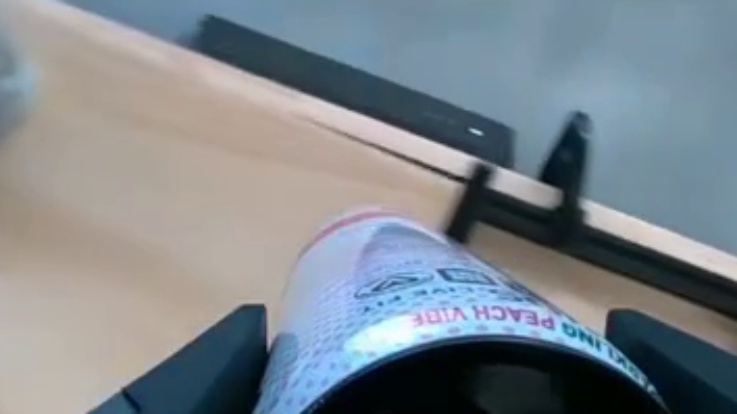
(1) Tell me how far into the scene the spot at (369, 202) sits, measured from the camera.
Solution: roughly 12.7 inches
(2) How far from the camera would you say the can located at (423, 363) is?
Solution: roughly 2.8 inches
(3) Along the viewing direction, how far away is the spot at (671, 86)?
Solution: roughly 55.4 inches
(4) Tell me which of the spot at (238, 354) and the spot at (92, 273) sits nearer to the lens.
Solution: the spot at (238, 354)
